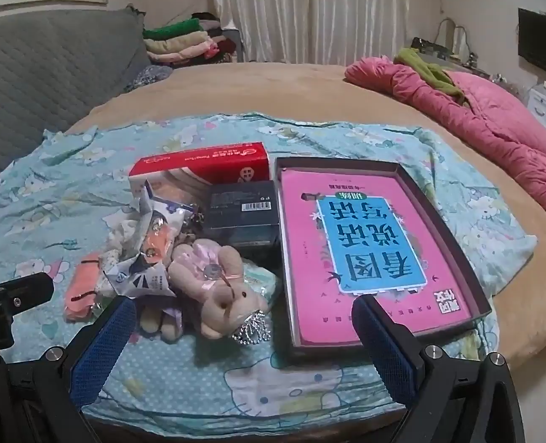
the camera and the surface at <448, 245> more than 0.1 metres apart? Yes
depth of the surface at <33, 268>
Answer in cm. 24.7 centimetres
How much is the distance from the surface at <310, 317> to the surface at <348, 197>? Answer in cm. 21.2 centimetres
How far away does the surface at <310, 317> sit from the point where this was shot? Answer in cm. 23.4 centimetres
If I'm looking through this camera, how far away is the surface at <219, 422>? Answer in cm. 17.0 centimetres
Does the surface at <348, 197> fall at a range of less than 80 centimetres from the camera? Yes
